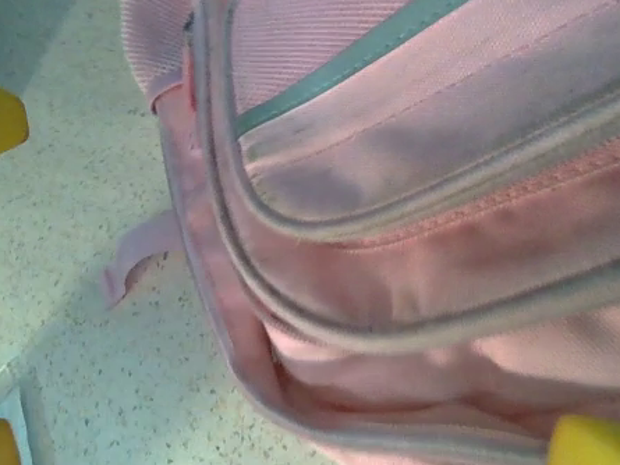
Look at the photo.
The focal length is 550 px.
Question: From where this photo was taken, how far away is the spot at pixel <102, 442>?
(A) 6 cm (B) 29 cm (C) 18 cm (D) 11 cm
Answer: (B) 29 cm

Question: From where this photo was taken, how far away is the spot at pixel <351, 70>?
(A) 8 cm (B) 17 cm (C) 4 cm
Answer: (B) 17 cm

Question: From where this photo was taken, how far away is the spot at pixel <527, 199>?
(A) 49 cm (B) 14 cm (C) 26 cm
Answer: (B) 14 cm

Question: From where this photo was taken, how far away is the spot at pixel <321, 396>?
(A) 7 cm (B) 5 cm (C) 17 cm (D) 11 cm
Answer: (C) 17 cm

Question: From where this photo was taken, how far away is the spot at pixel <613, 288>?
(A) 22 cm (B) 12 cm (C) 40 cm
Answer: (B) 12 cm

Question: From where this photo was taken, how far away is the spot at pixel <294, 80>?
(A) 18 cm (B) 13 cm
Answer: (A) 18 cm

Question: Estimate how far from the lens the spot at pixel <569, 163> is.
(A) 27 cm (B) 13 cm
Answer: (B) 13 cm

